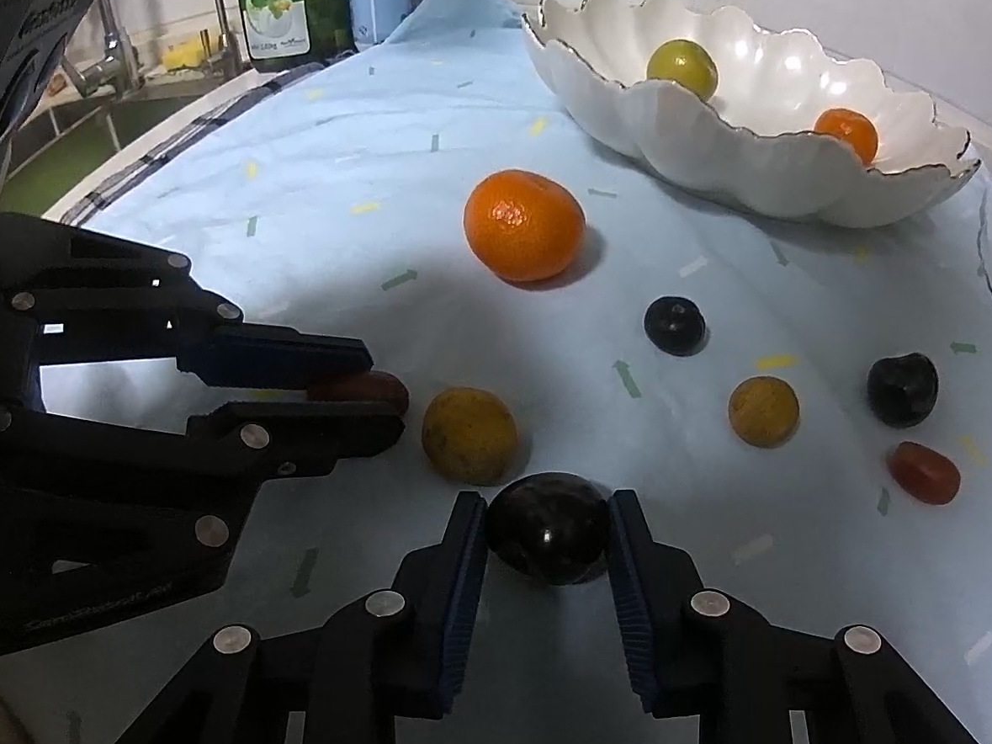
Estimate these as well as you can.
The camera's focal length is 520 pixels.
Prompt: To grasp the small orange fruit near [522, 225], what opening width is needed? A rough figure will do.
Response: 45 mm

Prompt: At what distance from the camera does the scalloped white bowl appear? A rough figure will do.
Response: 182 mm

